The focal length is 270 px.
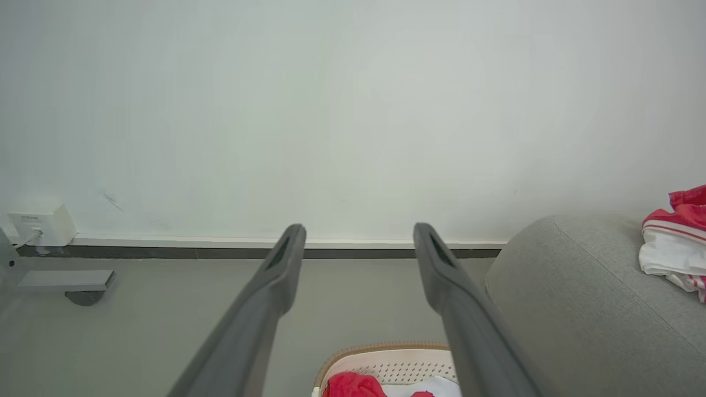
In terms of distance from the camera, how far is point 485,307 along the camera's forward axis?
0.228 ft

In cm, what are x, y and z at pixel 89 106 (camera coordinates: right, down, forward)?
(-50.3, -19.7, 49.0)

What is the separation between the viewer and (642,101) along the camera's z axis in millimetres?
678

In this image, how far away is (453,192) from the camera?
0.750 m

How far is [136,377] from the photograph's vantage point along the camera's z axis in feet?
1.555

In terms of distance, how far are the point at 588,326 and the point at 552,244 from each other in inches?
5.97

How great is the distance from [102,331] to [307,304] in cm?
42.6

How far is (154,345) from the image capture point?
0.528 meters

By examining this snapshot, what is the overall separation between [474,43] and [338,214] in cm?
49.0

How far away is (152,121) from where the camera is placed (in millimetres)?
526

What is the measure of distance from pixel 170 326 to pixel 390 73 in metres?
0.707

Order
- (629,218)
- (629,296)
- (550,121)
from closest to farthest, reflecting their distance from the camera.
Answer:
1. (629,296)
2. (629,218)
3. (550,121)

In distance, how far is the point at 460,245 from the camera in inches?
34.15

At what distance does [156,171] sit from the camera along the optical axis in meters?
0.582

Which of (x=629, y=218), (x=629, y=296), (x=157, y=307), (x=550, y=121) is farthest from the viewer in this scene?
(x=550, y=121)

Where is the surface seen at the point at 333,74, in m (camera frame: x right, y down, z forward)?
(-0.039, -0.270, 0.535)

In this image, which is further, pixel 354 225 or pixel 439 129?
pixel 354 225

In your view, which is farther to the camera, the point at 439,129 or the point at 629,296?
the point at 439,129

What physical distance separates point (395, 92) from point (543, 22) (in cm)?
33.6

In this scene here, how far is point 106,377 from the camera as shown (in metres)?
0.464

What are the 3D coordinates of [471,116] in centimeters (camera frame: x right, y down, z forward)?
(27.9, -22.0, 63.2)

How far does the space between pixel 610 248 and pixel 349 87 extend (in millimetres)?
561

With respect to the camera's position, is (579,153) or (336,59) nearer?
(336,59)
